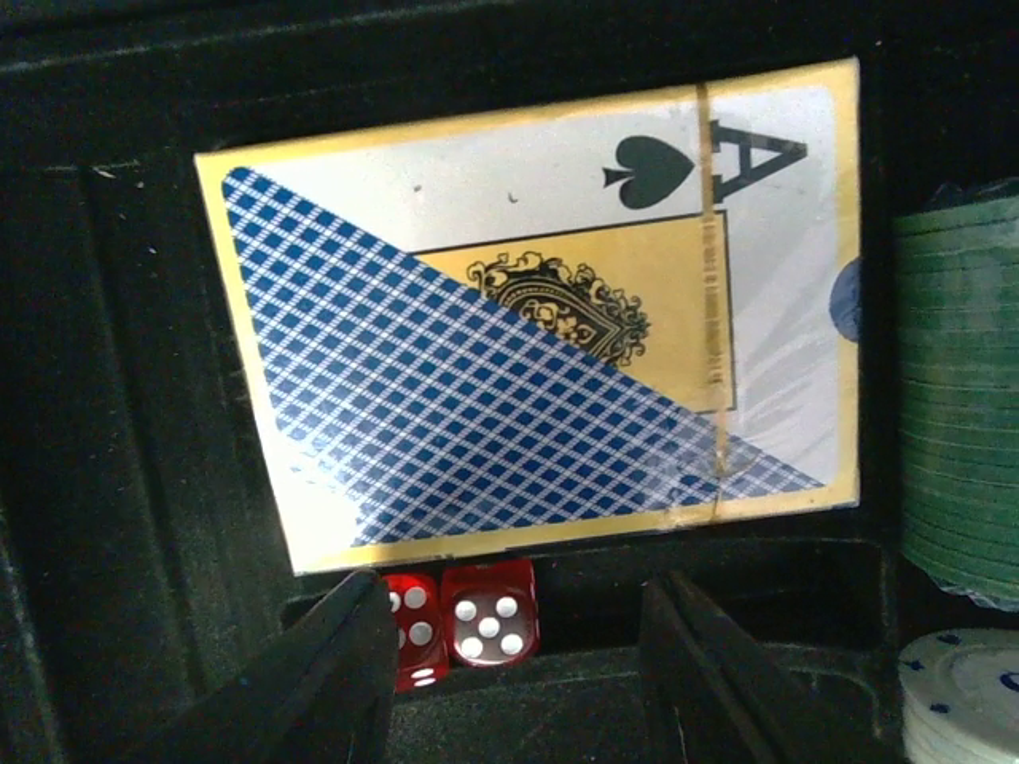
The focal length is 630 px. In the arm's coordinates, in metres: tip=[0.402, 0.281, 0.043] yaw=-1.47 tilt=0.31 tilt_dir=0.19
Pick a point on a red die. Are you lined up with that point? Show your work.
Red die: at (489, 605)
Where the gripper would land: (519, 571)
Offset right in the image ~ -0.006 m
Offset up in the image ~ -0.005 m
Image right, in the arm's axes = (cos(yaw), sin(yaw)) = (cos(-1.47), sin(-1.47)) = (0.101, -0.995)
Image up, in the arm's axes = (-sin(yaw), cos(yaw)) = (0.995, 0.101)
Move = offset right * image right + offset up * image up = -0.006 * (0.101, -0.995) + (-0.005) * (0.995, 0.101) = (-0.006, 0.005) m
Target = tip + move = (0.402, 0.281) + (-0.006, 0.005) = (0.396, 0.286) m
Length of the move = sqrt((-0.006)**2 + 0.005**2) = 0.008 m
Lined up (within 0.02 m)? 0.008 < 0.02, so yes
